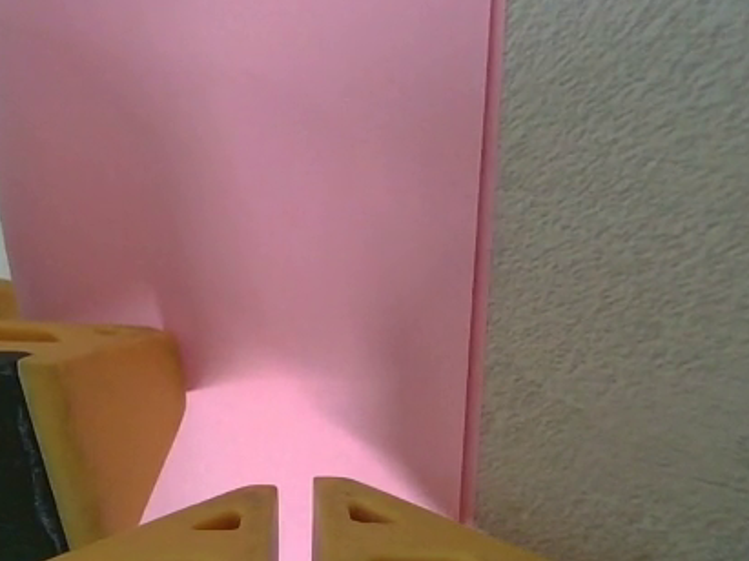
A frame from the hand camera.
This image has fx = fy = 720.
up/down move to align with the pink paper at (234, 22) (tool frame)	5.7 cm up
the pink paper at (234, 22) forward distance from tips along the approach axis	2.9 cm
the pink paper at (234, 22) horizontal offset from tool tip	0.9 cm to the left
